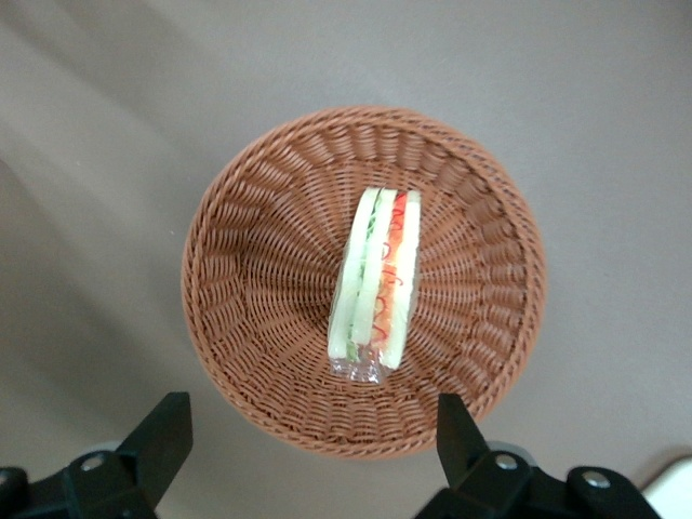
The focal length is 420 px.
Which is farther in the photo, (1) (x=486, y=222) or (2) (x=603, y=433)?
(2) (x=603, y=433)

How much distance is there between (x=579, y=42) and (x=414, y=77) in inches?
5.50

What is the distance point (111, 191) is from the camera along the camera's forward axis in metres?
0.385

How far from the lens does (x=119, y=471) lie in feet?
0.335

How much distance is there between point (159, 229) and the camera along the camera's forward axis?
15.37 inches

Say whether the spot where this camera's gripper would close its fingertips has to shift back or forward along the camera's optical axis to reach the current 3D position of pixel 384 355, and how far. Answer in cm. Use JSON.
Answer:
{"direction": "forward", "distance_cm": 10.7}

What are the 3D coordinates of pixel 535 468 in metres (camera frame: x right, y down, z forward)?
(0.048, 0.052, 0.106)

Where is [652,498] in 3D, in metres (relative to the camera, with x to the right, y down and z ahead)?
(0.306, 0.235, 0.422)

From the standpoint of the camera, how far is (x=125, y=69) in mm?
365

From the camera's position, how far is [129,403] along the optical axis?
42.4cm

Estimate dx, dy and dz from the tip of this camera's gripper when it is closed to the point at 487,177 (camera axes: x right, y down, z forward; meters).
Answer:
(0.116, -0.118, 0.151)

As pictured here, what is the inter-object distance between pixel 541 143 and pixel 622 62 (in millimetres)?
91

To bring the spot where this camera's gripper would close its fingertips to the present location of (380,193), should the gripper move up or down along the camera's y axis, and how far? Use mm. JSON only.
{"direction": "up", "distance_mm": 111}

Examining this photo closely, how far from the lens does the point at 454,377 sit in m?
0.378

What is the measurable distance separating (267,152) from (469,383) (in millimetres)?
257

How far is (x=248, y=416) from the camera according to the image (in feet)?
1.186

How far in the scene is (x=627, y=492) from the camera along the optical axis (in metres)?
0.092

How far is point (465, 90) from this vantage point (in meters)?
0.360

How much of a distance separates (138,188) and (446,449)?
14.19 inches

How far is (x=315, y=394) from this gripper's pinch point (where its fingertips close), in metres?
0.243

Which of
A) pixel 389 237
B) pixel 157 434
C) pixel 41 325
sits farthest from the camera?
pixel 41 325

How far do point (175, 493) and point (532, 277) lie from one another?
41.7cm

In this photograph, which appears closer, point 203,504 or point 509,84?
point 509,84

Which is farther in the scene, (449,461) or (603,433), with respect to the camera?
(603,433)

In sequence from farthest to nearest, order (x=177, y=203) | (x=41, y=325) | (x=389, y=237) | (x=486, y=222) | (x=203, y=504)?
(x=203, y=504), (x=41, y=325), (x=177, y=203), (x=486, y=222), (x=389, y=237)

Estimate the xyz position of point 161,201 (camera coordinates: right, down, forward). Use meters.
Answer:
(-0.173, -0.059, 0.386)

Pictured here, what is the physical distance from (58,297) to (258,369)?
0.694ft
